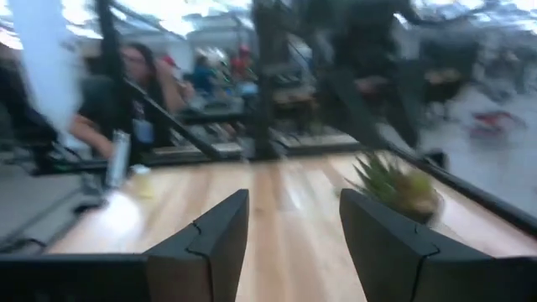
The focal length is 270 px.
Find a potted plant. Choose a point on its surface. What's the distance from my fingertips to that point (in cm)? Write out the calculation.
Where the fingertips would meet: pixel (295, 199), depth ~ 10.9 cm
Potted plant: pixel (399, 188), depth ~ 38.0 cm
Forward = object depth - fingertip depth = 38.0 - 10.9 = 27.1 cm
Right of the fingertips ~ 17.2 cm
Down from the fingertips ~ 3.1 cm
Distance = sqrt(forward**2 + right**2 + down**2) = sqrt(27.1**2 + 17.2**2 + 3.1**2) = 32.2 cm
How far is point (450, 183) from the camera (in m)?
0.569
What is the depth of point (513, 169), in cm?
270.8
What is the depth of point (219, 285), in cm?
6.7
